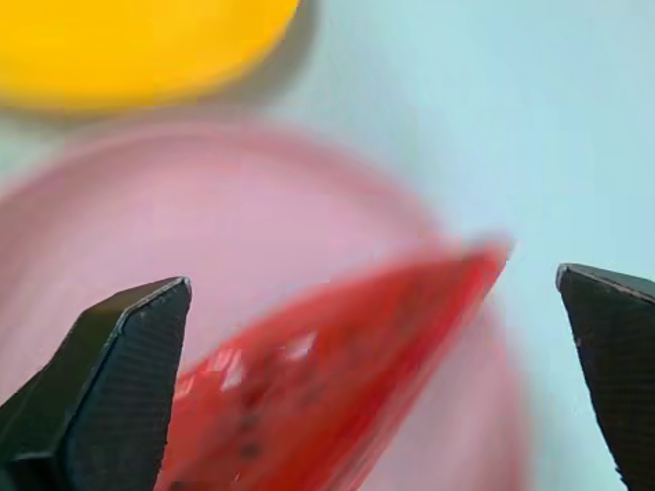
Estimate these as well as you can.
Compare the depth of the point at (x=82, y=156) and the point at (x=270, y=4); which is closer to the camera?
the point at (x=82, y=156)
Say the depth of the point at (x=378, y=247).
around 20.8 centimeters
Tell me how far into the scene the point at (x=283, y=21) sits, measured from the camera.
around 22.6 centimeters
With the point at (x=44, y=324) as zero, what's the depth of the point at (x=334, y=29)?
around 10.5 centimeters
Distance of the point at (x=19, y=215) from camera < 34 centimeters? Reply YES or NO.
YES
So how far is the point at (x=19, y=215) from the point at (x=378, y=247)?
around 12.1 centimeters
